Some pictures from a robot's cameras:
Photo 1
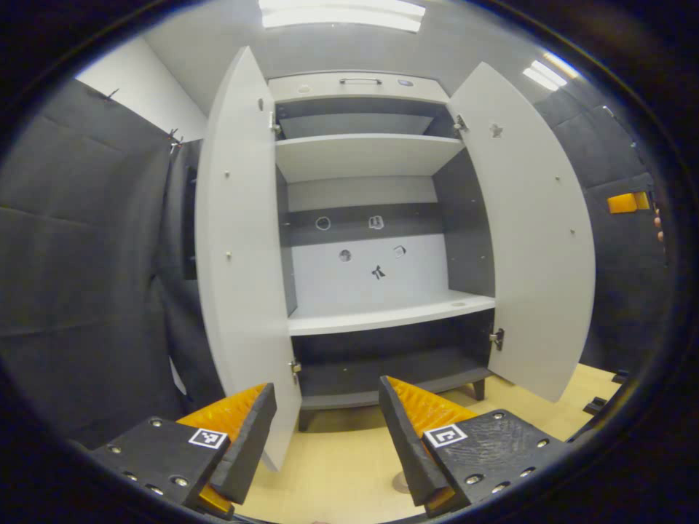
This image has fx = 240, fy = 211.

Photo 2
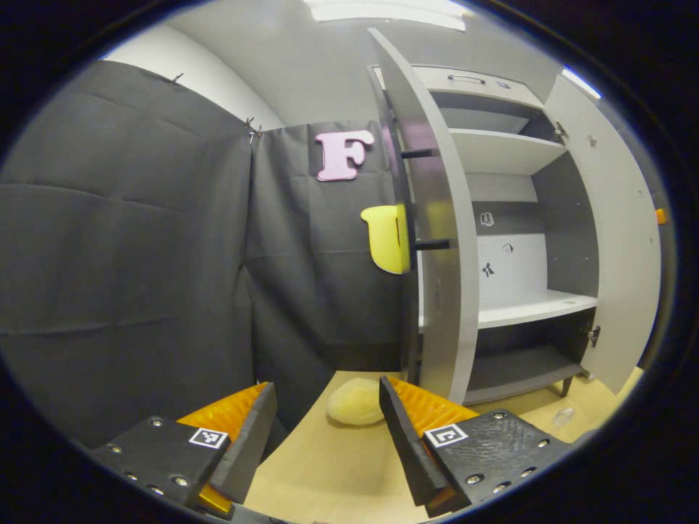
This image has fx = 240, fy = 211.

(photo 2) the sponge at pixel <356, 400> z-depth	18.9 inches
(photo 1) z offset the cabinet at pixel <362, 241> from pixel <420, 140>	9.2 inches
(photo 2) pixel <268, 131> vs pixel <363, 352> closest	pixel <363, 352>
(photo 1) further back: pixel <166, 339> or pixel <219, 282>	pixel <166, 339>
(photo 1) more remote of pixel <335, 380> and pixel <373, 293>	pixel <373, 293>
